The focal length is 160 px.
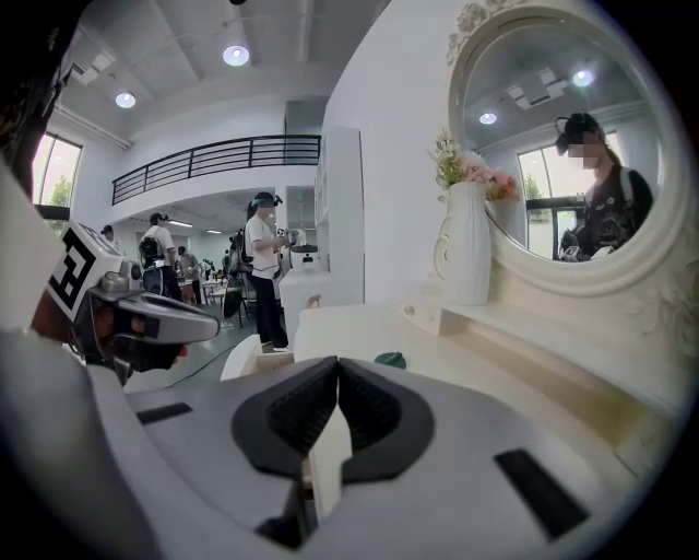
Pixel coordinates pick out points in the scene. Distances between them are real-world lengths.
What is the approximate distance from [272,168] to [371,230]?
3183 millimetres

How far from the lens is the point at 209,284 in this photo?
2839mm

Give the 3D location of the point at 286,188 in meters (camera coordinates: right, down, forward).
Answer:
(-1.138, -1.900, 3.059)

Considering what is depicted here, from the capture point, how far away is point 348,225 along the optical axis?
3.646 feet

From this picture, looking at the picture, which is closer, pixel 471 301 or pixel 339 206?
pixel 471 301

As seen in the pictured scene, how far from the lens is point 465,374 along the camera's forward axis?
214mm

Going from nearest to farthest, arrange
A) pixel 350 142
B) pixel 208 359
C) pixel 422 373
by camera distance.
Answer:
pixel 422 373 < pixel 350 142 < pixel 208 359

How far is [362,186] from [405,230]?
2.110ft

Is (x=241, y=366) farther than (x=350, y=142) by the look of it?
No

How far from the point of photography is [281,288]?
1.089 m

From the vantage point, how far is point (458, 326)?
341 millimetres

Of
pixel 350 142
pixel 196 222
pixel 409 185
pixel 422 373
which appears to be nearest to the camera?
pixel 422 373

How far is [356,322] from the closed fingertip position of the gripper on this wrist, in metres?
0.360

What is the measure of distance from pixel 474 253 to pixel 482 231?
0.147ft

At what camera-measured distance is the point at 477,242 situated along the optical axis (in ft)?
0.831

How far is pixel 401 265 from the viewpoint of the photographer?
2.316 feet

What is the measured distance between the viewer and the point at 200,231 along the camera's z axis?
3.397 m

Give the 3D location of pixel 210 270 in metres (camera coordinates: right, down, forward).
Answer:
(-2.849, -0.217, 3.020)

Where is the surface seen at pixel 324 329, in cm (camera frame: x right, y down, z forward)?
(-4.5, 12.9, 42.2)

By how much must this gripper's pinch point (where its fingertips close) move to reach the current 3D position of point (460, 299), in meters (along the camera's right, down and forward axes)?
(0.242, -0.016, 0.178)

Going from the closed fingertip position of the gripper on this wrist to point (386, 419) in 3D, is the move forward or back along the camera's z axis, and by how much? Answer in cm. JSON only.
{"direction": "back", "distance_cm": 4.7}

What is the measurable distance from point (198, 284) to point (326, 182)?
142.65 inches

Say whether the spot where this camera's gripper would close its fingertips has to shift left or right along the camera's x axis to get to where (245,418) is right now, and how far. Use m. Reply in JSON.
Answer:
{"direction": "left", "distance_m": 0.025}

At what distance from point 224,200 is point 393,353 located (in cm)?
438.5

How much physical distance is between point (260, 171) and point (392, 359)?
393.6 centimetres

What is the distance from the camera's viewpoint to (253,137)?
2.692 meters

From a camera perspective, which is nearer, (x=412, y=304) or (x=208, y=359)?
(x=412, y=304)
